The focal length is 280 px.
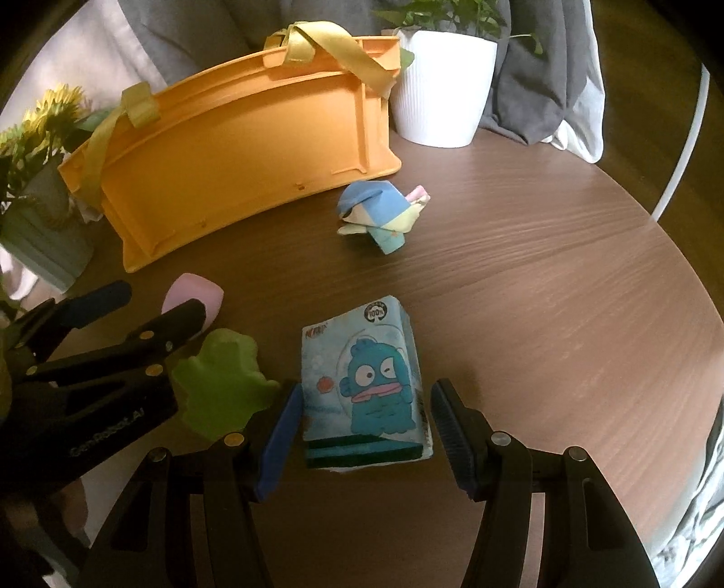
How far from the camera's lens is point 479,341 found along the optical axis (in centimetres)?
15.5

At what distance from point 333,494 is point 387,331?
8.5cm

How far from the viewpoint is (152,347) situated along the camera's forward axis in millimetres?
89

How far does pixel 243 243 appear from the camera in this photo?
21.1 cm

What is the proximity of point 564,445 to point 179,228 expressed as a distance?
332 mm

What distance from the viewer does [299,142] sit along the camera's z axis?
193mm

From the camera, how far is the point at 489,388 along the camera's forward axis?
14.0cm

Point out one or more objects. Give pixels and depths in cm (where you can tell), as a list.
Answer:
- orange basket (240, 154): 17.8 cm
- green plant (441, 86): 21.9 cm
- pink sponge (195, 294)
- blue cartoon tissue pack (364, 382): 11.0 cm
- green soft toy (222, 385): 11.3 cm

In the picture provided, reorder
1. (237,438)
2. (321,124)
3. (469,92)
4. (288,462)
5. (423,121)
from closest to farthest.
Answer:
(237,438), (288,462), (321,124), (469,92), (423,121)

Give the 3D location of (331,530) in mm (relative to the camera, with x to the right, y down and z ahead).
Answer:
(-17, 107, 104)

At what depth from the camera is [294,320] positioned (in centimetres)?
16.9

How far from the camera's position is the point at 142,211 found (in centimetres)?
16.8

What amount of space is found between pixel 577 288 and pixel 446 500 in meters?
0.180

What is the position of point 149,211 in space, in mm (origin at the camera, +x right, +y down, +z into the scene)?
(-184, -85, 172)

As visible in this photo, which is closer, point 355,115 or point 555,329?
point 555,329

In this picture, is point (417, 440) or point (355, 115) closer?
point (417, 440)

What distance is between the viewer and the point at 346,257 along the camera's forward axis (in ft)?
0.640

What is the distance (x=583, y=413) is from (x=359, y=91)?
0.274m
